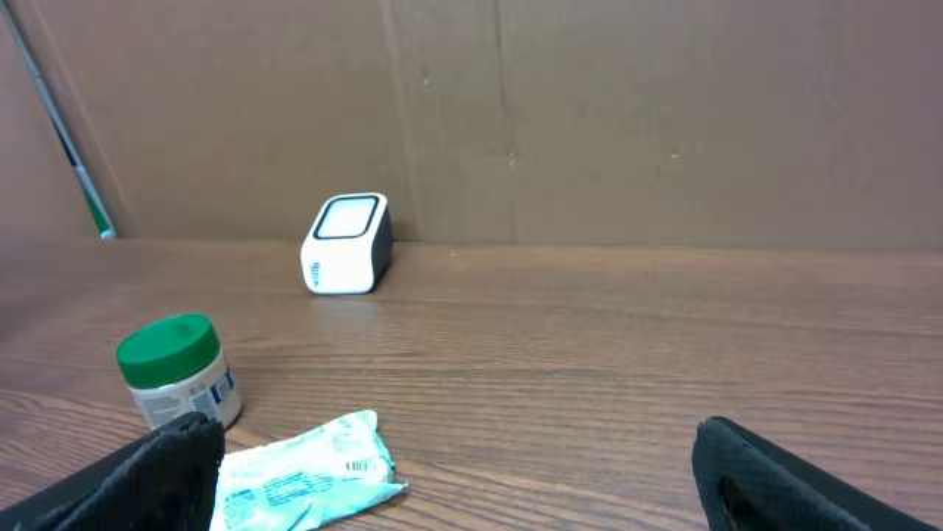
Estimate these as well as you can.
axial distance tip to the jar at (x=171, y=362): 21 cm.
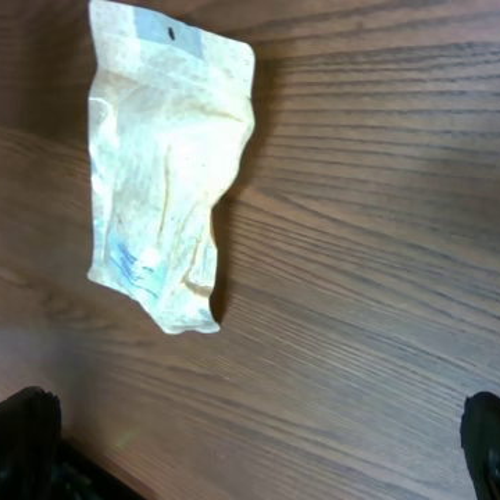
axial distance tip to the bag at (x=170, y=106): 22 cm.
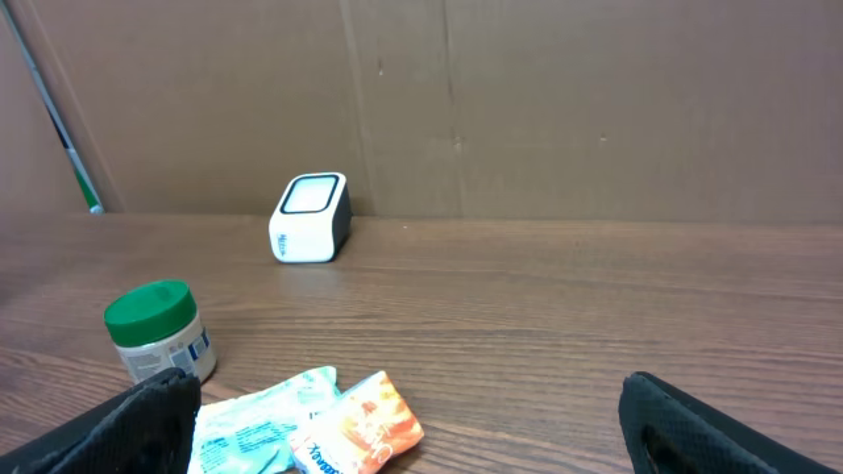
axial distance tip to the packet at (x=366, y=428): 13 cm.
